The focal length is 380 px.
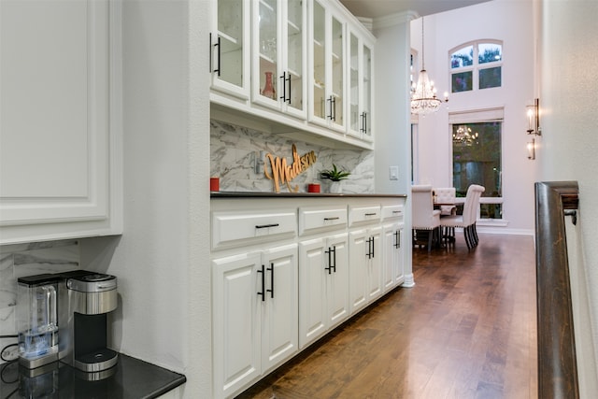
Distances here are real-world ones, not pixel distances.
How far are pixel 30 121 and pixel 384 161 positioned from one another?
3.24m

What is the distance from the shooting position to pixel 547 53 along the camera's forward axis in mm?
2645

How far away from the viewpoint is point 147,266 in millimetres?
1305

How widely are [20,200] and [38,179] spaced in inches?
3.0

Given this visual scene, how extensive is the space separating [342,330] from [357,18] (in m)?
2.97

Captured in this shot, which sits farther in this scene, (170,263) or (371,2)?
(371,2)

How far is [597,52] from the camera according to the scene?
0.76 meters

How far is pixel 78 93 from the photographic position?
1.20m

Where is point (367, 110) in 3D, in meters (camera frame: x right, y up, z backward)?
(0.68, 0.88, -3.76)

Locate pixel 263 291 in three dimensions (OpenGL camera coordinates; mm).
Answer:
(-162, -424, -1755)

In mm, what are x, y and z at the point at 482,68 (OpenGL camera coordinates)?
(4199, 2992, -8664)

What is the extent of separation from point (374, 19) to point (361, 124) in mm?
1170

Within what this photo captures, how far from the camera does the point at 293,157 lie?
10.4ft

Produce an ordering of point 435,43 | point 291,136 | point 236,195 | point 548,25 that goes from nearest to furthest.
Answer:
point 236,195
point 548,25
point 291,136
point 435,43

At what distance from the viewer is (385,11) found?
3713 mm

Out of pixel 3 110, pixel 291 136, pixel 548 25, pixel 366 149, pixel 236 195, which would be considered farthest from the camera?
pixel 366 149

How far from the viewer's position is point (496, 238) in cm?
772

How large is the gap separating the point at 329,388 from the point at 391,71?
10.1ft

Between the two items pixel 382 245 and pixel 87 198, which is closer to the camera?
pixel 87 198

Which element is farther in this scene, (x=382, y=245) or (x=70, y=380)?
(x=382, y=245)

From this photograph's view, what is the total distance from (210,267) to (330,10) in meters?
2.40

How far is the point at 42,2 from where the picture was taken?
110 cm

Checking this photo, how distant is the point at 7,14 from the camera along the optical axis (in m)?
1.03
